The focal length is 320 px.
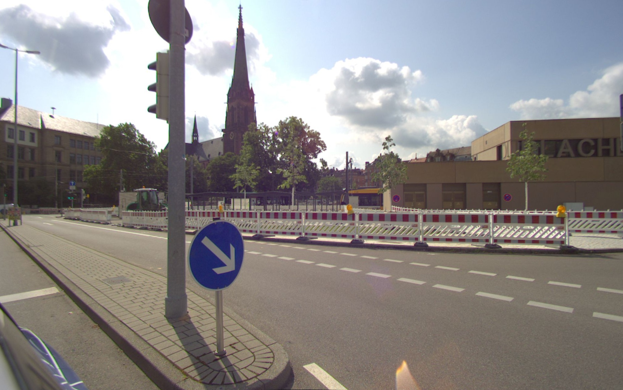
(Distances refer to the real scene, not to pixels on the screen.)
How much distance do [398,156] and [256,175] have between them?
33.3 feet

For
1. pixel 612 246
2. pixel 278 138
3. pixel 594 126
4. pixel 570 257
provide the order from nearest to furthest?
pixel 570 257 → pixel 612 246 → pixel 594 126 → pixel 278 138

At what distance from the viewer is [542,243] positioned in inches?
395

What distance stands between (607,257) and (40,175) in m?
101

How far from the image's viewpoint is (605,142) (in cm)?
2413

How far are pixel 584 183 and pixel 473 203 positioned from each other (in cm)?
784

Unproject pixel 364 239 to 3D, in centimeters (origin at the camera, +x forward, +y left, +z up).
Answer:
(1351, -243, -184)

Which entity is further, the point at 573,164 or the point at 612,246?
the point at 573,164

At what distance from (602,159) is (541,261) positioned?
22.8 meters

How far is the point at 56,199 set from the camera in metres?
69.6

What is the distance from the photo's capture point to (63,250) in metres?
9.67

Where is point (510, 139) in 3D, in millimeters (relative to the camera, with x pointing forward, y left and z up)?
(25096, -15832, 4053)

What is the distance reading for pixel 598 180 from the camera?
2407 centimetres

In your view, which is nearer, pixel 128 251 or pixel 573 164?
pixel 128 251

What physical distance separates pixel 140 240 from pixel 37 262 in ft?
21.3

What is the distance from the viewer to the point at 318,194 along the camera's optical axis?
27.2 meters

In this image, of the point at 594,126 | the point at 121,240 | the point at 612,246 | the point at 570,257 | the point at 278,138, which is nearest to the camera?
the point at 570,257

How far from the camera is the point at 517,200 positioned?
24.8 m

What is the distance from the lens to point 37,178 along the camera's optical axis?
7195cm

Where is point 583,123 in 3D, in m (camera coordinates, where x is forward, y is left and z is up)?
(24.23, -20.73, 5.07)

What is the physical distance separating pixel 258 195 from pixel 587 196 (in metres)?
25.4

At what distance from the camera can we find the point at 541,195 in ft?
80.7

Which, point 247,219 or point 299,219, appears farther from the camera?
point 247,219
